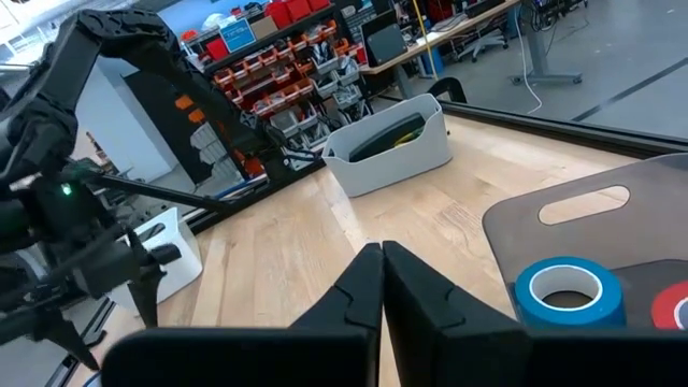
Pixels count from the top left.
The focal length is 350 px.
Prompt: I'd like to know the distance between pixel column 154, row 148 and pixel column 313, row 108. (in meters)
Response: ~3.323m

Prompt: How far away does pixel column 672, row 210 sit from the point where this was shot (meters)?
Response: ~0.222m

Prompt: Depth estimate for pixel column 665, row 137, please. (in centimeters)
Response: ~33.4cm

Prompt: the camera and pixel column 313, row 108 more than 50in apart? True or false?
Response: True

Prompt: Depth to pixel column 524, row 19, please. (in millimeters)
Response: ~2679mm

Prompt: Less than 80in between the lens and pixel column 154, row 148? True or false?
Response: False

